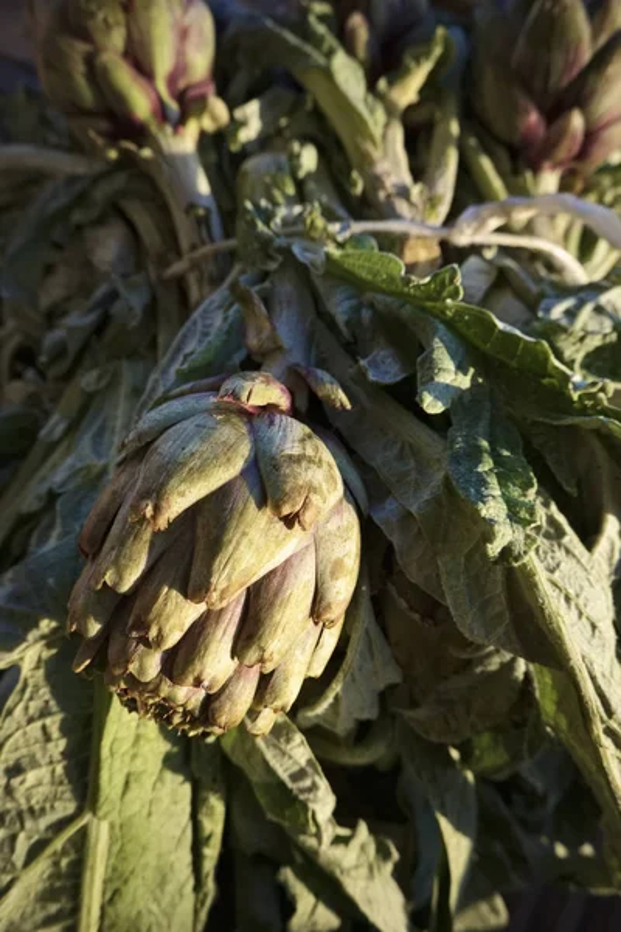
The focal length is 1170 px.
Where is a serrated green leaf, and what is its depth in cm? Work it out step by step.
Pixel: (460, 319)
Endpoints: (326, 250), (600, 399)
Apparent span = √((600 − 326)² + (399 − 250)²) = 312 px
Actual span ≈ 9.4 cm
Depth = focal length × actual span / apparent span = 1170 × 9.4 / 312 = 35.2 cm
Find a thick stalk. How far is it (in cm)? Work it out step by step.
Pixel: (188, 176)
Endpoints: (168, 132), (219, 238)
Apparent span = √((219 − 168)² + (238 − 132)²) = 118 px
Actual span ≈ 4.5 cm
Depth = focal length × actual span / apparent span = 1170 × 4.5 / 118 = 44.6 cm
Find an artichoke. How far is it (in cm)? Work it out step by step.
Pixel: (218, 559)
Endpoints: (180, 727), (258, 373)
Apparent span = √((258 − 180)² + (727 − 373)²) = 362 px
Actual span ≈ 10.0 cm
Depth = focal length × actual span / apparent span = 1170 × 10.0 / 362 = 32.3 cm
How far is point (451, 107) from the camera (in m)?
0.46
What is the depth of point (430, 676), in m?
0.38
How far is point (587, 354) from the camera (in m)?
0.39
